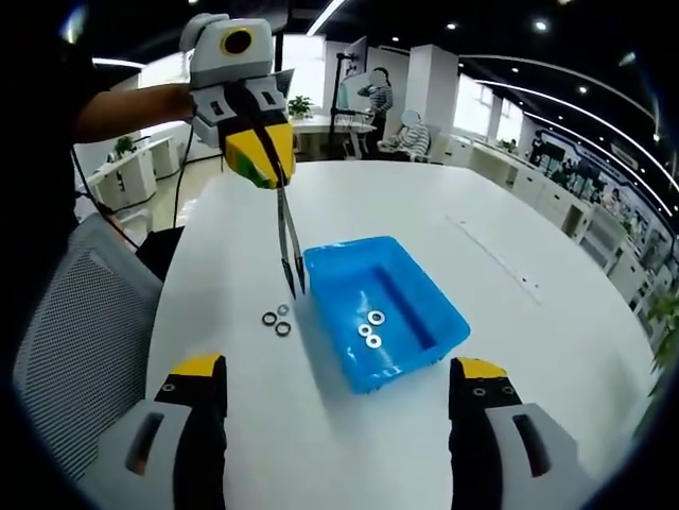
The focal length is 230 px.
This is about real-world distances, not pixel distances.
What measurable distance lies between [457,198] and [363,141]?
2034 millimetres

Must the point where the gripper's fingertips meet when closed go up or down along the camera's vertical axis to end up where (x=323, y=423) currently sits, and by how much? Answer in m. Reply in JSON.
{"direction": "down", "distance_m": 0.080}

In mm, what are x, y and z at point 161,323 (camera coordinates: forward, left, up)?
(208, 227, -80)

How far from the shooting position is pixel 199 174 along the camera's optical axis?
2.851 meters

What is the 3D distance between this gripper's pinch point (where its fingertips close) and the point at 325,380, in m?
0.085

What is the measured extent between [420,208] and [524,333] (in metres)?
0.360

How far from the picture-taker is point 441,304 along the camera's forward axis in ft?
0.700

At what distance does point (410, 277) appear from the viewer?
0.855 feet

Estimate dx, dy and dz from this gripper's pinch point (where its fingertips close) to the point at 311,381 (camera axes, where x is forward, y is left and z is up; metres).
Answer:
(0.063, 0.032, -0.053)

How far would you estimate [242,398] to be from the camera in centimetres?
16.4

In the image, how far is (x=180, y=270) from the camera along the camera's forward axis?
28.4 cm

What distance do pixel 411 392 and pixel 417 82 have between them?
458.0cm

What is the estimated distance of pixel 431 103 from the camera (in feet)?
10.468

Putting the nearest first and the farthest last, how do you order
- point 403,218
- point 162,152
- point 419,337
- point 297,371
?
point 297,371
point 419,337
point 403,218
point 162,152

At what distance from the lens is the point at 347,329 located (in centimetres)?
23.6

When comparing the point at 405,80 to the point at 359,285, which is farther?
the point at 405,80

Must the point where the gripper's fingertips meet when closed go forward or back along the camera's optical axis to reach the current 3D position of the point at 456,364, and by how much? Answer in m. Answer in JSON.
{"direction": "back", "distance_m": 0.031}

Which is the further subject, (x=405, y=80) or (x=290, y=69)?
(x=405, y=80)

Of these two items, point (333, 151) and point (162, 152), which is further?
point (162, 152)

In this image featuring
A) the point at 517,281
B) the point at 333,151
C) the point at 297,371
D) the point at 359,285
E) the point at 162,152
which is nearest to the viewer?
the point at 297,371

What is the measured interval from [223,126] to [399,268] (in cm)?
24.5

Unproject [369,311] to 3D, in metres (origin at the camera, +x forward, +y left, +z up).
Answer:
(0.257, -0.033, -0.061)

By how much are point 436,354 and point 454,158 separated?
347.7 centimetres

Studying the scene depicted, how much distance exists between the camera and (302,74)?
9.785 ft

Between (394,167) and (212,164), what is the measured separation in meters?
3.818

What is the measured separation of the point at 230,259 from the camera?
0.314m

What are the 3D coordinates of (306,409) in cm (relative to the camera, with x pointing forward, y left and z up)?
(16.6, 3.1, -13.3)
